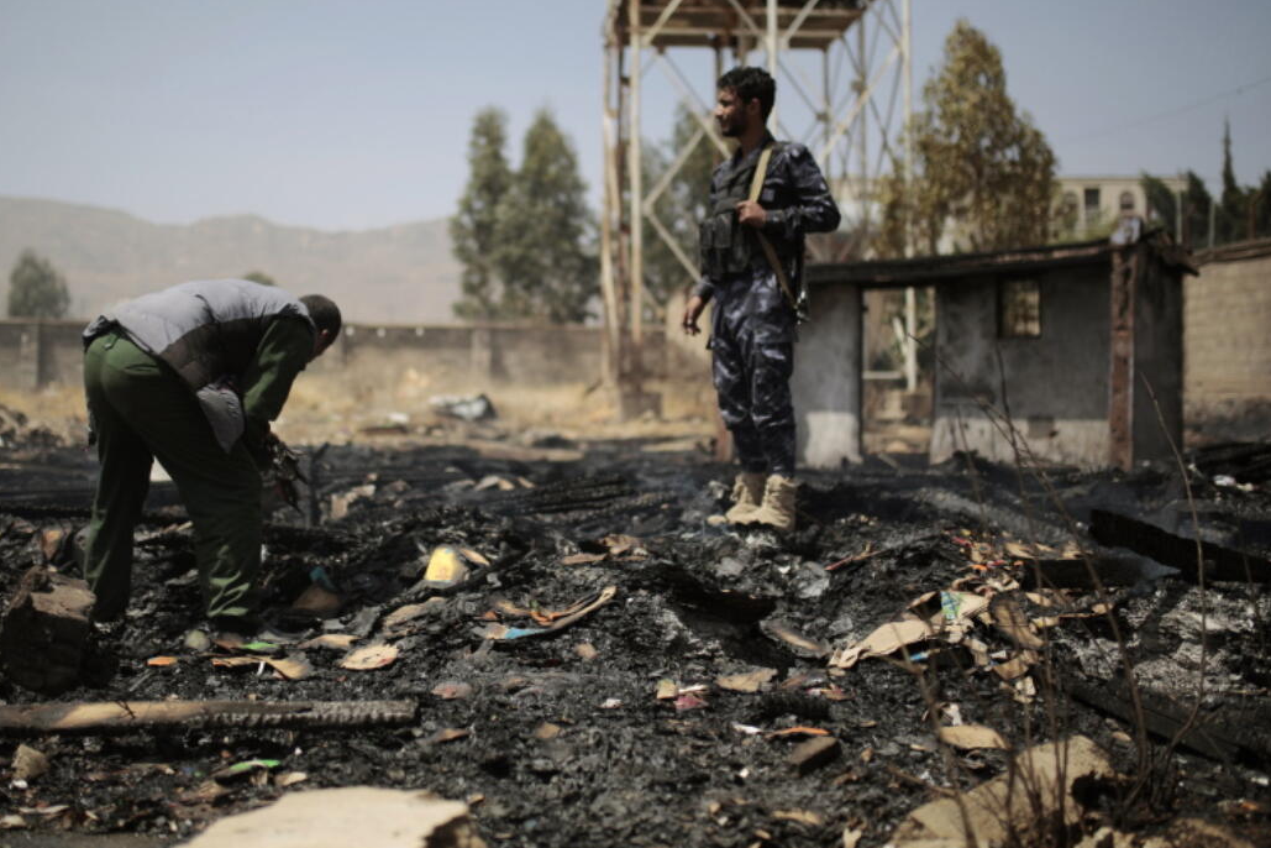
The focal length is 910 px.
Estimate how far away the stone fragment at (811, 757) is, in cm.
232.0
